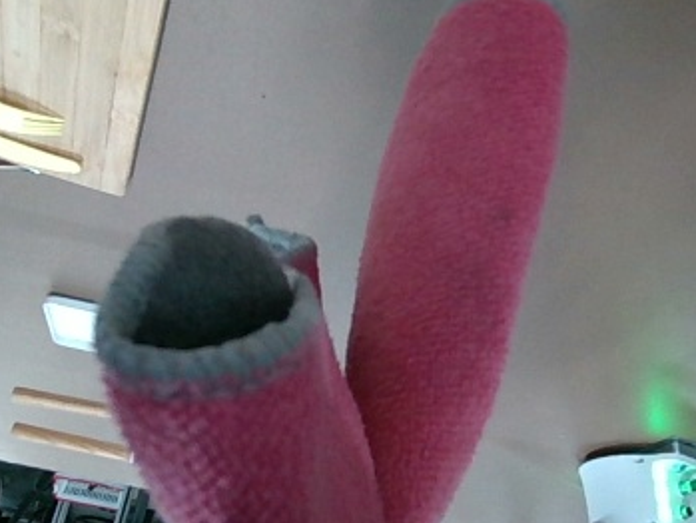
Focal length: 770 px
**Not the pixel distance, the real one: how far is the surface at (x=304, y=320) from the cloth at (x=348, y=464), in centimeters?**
2.4 centimeters

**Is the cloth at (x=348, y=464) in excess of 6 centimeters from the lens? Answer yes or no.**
yes

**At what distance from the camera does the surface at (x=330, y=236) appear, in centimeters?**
62.0 centimeters

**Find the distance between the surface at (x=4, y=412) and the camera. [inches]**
44.1 inches

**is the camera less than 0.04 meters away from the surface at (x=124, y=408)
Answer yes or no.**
no

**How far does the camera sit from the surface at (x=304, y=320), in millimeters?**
96 millimeters

